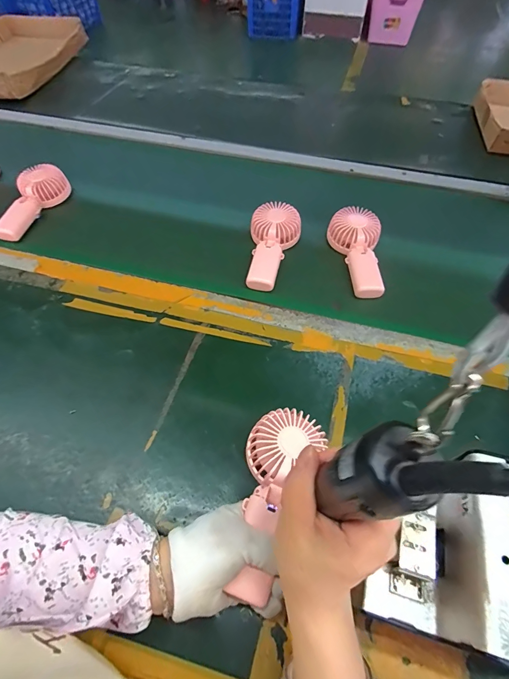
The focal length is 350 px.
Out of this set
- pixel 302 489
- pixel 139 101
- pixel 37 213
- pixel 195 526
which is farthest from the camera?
pixel 139 101

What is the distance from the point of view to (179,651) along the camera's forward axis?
31.6 cm

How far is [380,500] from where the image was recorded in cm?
15.8

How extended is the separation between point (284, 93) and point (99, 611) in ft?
3.789

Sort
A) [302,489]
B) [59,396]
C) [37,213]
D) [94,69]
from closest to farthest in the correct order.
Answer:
[302,489] → [59,396] → [37,213] → [94,69]

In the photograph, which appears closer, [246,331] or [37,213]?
[246,331]

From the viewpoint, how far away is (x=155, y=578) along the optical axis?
0.280 meters

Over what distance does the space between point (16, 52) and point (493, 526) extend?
163.7 cm

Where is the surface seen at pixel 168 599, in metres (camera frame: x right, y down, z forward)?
(-0.068, 0.206, 0.275)

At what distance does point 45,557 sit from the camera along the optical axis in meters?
0.291

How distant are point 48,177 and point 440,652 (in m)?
0.889

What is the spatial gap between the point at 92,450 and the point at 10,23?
1.478 metres

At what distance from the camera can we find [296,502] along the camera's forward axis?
0.732ft

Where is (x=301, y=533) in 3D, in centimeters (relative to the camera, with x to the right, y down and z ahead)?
(3.0, 12.4, 22.1)

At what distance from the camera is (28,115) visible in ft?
2.884

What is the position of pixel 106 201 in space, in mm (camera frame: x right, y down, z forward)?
(-301, -281, 704)

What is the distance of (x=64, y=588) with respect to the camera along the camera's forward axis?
0.285 metres

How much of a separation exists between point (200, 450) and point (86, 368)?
195 mm

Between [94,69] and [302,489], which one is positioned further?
[94,69]

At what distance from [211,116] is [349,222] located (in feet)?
1.994

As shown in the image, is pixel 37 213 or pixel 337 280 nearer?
pixel 337 280

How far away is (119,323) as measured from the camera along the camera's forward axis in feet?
1.692

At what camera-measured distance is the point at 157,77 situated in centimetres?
101.6
